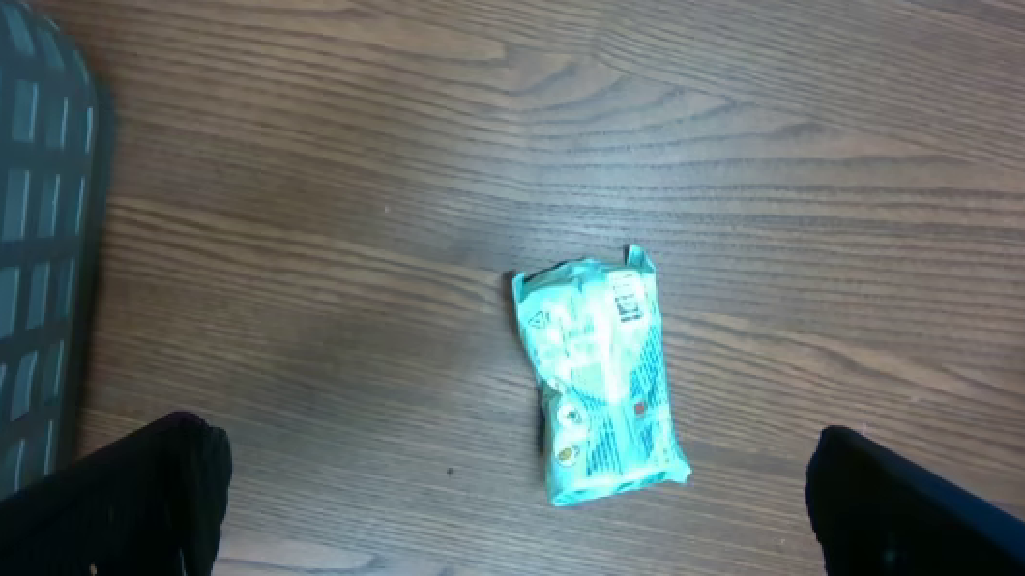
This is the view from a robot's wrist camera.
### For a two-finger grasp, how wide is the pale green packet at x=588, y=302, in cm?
6.5 centimeters

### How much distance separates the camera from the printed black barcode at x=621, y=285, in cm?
32.5 centimeters

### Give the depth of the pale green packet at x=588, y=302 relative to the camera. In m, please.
0.321 meters

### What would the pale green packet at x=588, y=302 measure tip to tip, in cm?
11.8 centimeters

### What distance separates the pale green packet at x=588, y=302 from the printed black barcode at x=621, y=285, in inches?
0.8 inches

